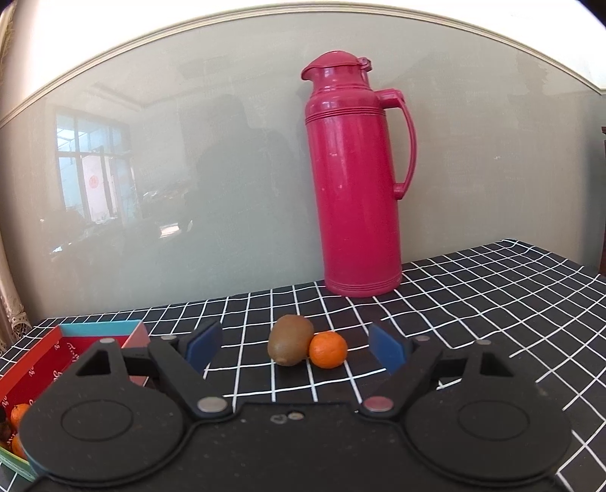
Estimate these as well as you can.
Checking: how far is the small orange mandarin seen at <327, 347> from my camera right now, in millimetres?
The depth is 267 millimetres.

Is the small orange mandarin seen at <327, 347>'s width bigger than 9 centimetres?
No

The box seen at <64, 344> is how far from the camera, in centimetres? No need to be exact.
About 30 centimetres from the camera.

